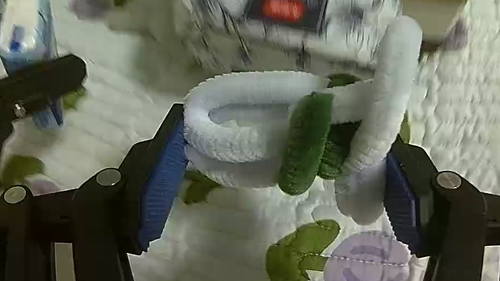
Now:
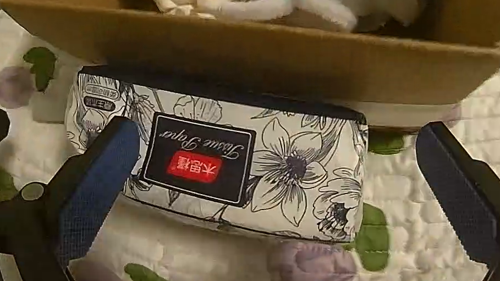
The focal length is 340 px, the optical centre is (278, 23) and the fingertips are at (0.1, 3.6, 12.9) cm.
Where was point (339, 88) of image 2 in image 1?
out of view
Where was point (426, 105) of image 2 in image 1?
[435, 1]
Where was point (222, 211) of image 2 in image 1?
[303, 40]
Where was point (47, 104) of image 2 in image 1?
[126, 15]
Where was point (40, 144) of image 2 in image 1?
[114, 51]
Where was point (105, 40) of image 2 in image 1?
out of view
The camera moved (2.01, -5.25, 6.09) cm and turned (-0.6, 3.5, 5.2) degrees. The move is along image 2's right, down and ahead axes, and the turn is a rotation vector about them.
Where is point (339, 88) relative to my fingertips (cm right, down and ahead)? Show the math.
Match in image 1: out of view, so can't triangulate
Estimated depth ≈ 11.7 cm
Right of the camera = (x - centre x) · depth / focal length = (339 - 278) · 11.7 / 340 = 2.1 cm
Down from the camera = (y - centre y) · depth / focal length = (88 - 23) · 11.7 / 340 = 2.2 cm
Offset = (right, down, depth) - fingertips = (2.1, 2.2, 11.7) - (0.1, 3.6, 12.9) = (2.0, -1.4, -1.2) cm
Would closing now pinch that exact spot? maybe
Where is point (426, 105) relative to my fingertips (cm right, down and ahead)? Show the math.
Match in image 1: (435, 1)
Lens distortion: too large to triangulate
Estimated depth ≈ 12.1 cm
Right of the camera ≈ 5.7 cm
Down from the camera ≈ 3.2 cm
Offset = (right, down, depth) - fingertips = (5.7, 3.2, 12.1) - (0.1, 3.6, 12.9) = (5.6, -0.4, -0.8) cm
Would closing now pinch that exact spot? no
